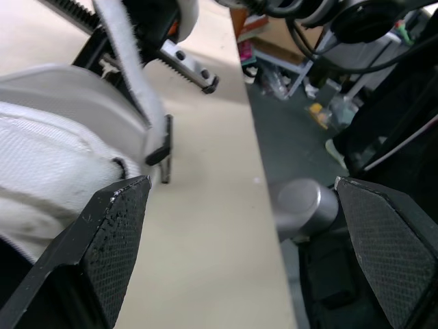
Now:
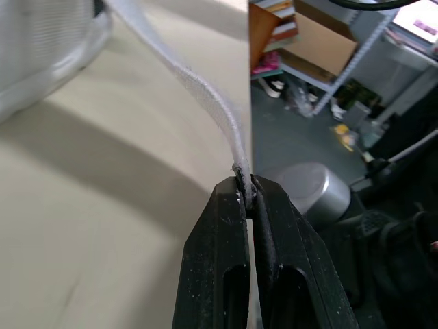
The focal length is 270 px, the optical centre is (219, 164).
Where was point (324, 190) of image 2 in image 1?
[318, 204]
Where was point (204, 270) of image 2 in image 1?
on the gripper
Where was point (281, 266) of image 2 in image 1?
on the gripper
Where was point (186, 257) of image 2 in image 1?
on the gripper
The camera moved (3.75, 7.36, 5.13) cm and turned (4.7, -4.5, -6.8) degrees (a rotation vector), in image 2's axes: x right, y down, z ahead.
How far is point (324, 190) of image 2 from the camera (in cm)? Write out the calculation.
Match in image 1: (318, 204)
Lens distortion: small
With the camera's turn undone = (318, 204) rotated by (-4.7, 4.5, 6.8) degrees = (338, 242)
Shift in y = 242 − 190 = 52 px
Pixels from centre = 242 − 164 = 78 px
Depth = (focal length × move down − pixels from centre × move ahead) ÷ shift = (270 × 7.36 − 78 × 5.13) ÷ 52 = (1987.2 − 400.14) ÷ 52 = 1587.06 ÷ 52 = 30.5 cm
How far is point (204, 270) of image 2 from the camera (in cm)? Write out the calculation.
Match in image 1: it moves with the camera, so can't triangulate
Depth by eye ≈ 6.0 cm
